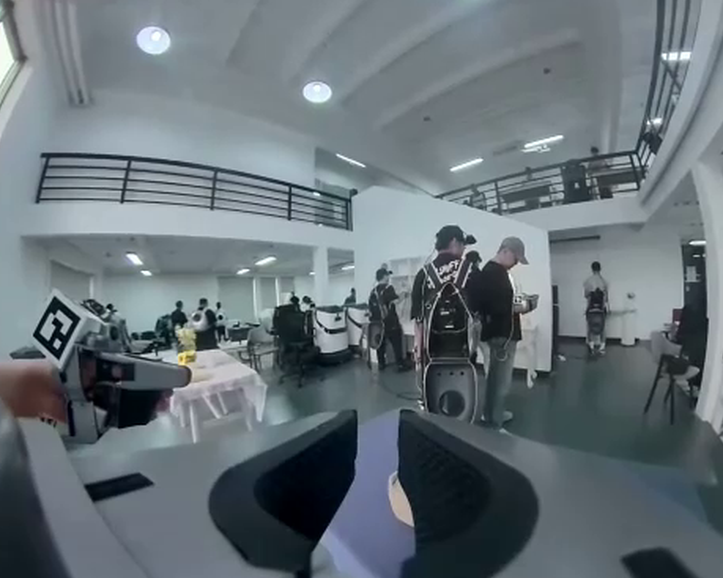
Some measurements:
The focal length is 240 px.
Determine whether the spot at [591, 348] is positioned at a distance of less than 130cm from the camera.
Nope
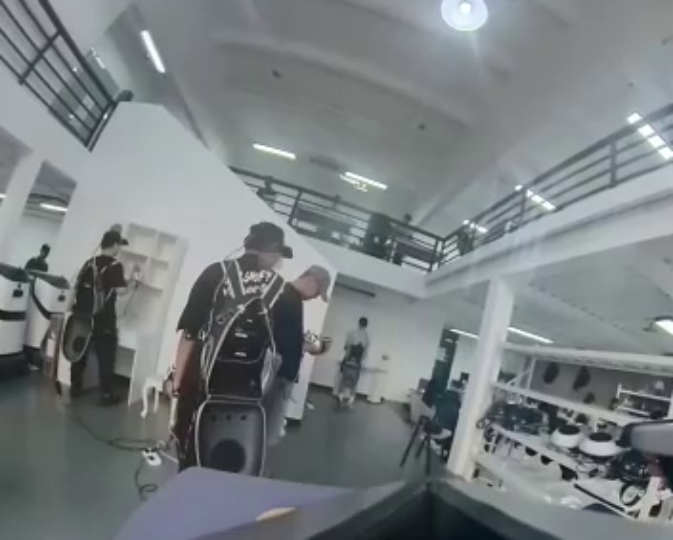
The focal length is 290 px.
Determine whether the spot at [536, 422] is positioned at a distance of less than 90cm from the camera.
Nope
